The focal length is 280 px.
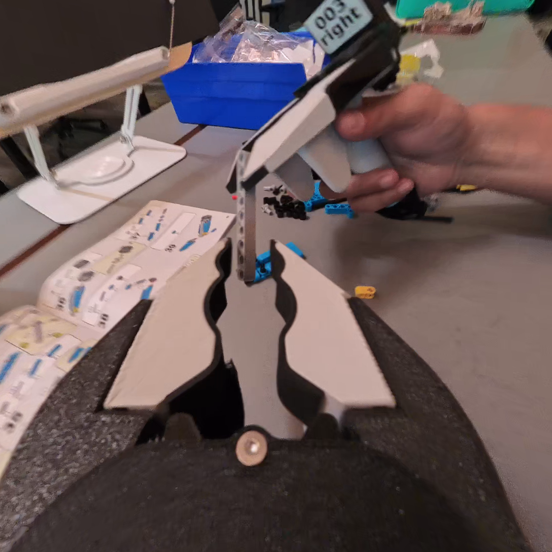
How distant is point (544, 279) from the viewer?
249 mm

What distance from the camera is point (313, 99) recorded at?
14.6 centimetres

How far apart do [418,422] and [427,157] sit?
0.725 ft

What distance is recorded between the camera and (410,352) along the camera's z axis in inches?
3.12

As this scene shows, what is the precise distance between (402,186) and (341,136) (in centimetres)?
7.6

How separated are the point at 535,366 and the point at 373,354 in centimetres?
19.7

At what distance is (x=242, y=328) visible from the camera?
0.228 meters

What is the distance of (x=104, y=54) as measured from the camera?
0.285m

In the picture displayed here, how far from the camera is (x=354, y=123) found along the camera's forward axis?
166 mm

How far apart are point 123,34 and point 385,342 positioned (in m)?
0.420

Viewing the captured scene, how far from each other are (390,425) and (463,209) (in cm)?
32.3

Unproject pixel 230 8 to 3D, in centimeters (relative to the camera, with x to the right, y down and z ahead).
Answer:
(-24.6, -140.2, 139.5)

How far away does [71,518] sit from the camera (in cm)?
4.2

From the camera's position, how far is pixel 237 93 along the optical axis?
0.440 meters

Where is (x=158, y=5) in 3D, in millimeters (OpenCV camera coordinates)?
(-147, -335, 323)

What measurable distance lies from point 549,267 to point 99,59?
485mm

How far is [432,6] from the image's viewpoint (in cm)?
93.4

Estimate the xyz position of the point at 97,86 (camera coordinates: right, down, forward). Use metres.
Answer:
(-0.192, -0.203, 0.276)
